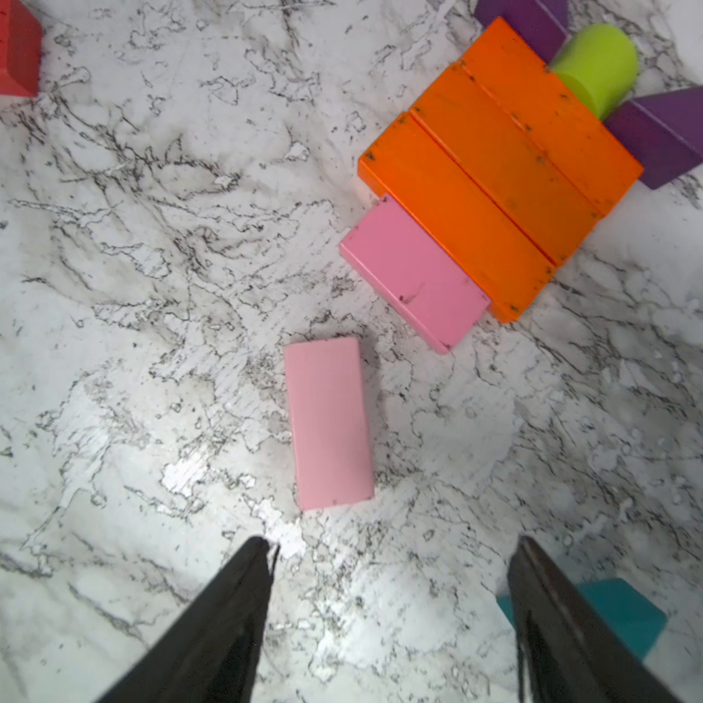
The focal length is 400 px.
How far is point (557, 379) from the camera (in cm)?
17.9
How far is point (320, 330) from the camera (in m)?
0.169
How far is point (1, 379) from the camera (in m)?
0.154
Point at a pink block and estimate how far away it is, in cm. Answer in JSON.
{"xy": [389, 247], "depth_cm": 15.9}
